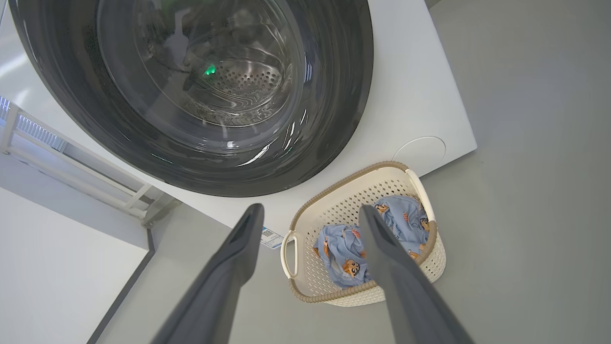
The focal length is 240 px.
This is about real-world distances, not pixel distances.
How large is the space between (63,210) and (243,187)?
1.437m

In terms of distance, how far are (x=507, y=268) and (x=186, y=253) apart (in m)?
1.188

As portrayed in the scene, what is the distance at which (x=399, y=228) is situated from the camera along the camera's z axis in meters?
0.436

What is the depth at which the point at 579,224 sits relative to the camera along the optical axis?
33.9 centimetres

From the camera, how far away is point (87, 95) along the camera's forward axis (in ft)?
1.208

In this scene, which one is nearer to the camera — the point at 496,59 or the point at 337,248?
the point at 337,248

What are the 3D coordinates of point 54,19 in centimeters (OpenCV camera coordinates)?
(-32.6, -19.7, 29.4)

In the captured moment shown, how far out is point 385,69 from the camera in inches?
14.78

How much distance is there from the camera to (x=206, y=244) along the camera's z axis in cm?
106.2

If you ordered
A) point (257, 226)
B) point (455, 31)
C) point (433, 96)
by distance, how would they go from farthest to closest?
point (455, 31) > point (433, 96) > point (257, 226)

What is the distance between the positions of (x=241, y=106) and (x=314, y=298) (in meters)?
0.362

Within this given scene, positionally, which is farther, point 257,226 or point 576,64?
point 576,64

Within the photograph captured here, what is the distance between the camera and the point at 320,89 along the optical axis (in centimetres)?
36.4

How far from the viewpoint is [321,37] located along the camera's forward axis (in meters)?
0.316

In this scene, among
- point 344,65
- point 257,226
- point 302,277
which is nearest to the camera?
point 257,226

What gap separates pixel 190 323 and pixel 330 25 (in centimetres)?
33.3

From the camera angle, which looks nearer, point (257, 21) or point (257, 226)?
point (257, 226)

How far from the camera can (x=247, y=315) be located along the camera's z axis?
67.3 centimetres

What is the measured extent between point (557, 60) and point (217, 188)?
2.525ft

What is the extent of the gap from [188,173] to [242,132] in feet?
0.439

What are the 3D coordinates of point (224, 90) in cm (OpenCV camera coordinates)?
(-14.6, -14.8, 44.0)

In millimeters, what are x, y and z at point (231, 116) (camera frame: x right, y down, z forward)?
(-142, -107, 469)

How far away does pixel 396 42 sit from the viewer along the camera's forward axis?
0.351 m
